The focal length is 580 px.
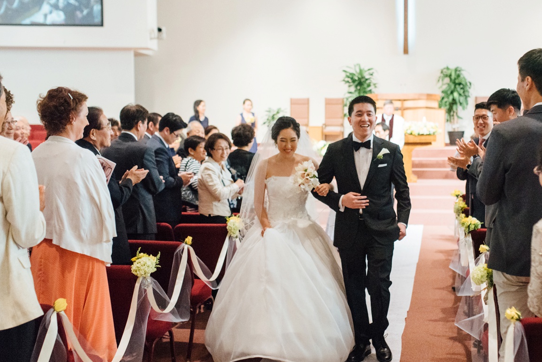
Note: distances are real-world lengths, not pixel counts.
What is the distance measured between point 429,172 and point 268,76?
17.5ft

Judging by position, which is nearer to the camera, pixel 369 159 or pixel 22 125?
pixel 369 159

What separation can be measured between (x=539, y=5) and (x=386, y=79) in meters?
3.82

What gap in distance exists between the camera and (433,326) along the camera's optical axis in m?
4.54

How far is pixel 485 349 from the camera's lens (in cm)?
283

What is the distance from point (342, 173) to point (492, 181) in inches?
47.3

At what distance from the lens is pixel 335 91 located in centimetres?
1448

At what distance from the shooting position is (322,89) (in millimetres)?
14555

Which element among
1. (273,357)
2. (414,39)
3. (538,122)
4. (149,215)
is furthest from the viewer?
(414,39)

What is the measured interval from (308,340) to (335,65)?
461 inches

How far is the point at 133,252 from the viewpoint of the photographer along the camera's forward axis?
146 inches

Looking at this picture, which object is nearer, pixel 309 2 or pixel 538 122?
pixel 538 122

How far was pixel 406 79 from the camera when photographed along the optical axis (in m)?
14.2

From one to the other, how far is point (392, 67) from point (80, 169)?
1244cm

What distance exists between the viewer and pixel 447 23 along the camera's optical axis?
1398 cm

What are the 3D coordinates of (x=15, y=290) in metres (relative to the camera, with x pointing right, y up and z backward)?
(-0.95, -0.41, -2.15)

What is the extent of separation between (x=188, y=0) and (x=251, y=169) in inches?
451

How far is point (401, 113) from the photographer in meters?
12.6

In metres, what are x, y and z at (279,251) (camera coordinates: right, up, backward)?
(0.06, -0.45, -3.70)

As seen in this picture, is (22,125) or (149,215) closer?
(149,215)

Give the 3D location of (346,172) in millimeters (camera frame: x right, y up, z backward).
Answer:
(497, 55, -3796)

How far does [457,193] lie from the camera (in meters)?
5.89

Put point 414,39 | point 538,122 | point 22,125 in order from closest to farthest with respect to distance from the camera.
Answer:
1. point 538,122
2. point 22,125
3. point 414,39
